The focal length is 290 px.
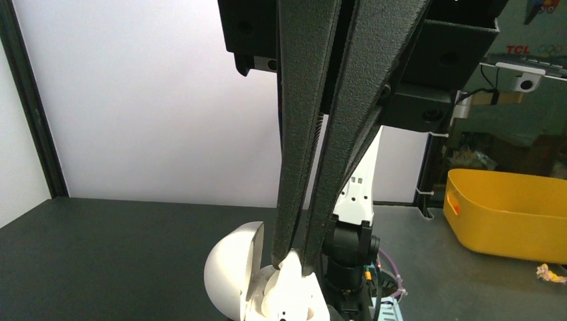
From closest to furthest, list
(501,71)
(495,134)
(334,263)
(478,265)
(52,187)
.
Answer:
(334,263), (478,265), (501,71), (52,187), (495,134)

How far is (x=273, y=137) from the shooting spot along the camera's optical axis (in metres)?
0.753

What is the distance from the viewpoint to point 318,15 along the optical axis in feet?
0.258

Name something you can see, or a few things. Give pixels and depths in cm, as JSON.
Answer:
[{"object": "white case", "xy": [235, 279], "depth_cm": 8.2}]

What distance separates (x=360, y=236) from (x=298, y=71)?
0.394 m

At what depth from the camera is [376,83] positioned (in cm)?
7.9

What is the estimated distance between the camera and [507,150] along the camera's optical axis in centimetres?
269.4

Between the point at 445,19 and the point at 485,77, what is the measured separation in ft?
2.302

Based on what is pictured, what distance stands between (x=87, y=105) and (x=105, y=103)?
0.050m

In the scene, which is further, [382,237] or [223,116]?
[223,116]

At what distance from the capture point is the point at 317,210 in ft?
0.288

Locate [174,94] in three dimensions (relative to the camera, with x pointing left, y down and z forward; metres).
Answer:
(0.277, -0.170, 0.722)

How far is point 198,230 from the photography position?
672 mm

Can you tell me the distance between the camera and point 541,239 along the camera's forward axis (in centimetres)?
55.9

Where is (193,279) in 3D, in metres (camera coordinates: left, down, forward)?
(0.169, 0.214, 0.531)

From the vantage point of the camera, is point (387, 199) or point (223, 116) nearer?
point (223, 116)

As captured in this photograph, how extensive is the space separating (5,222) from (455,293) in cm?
99.5

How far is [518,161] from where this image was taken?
2.719 m
